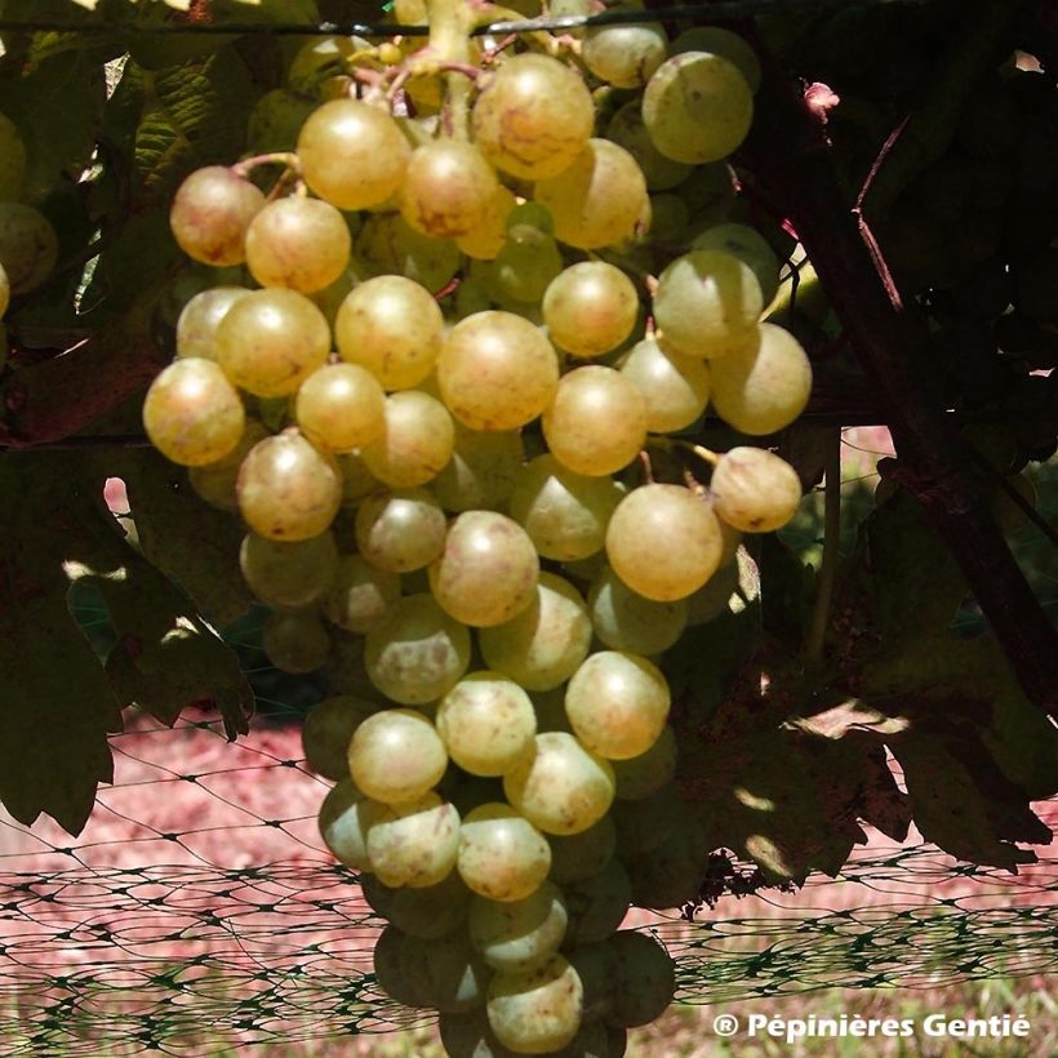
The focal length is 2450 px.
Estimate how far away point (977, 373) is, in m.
0.47
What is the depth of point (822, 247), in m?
0.40
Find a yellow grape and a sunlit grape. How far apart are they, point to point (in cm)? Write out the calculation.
Yellow grape: pixel (497, 370), depth ~ 33.9 cm
Sunlit grape: pixel (541, 638), depth ~ 35.7 cm
Gap across the image ~ 3.8 cm
Depth gap = 35.7 - 33.9 = 1.8 cm
Straight-line distance = sqrt(gap across the image**2 + depth gap**2) = sqrt(3.8**2 + 1.8**2) = 4.2 cm
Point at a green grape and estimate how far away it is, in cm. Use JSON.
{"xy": [533, 116], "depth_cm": 33.7}
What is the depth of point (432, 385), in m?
0.35
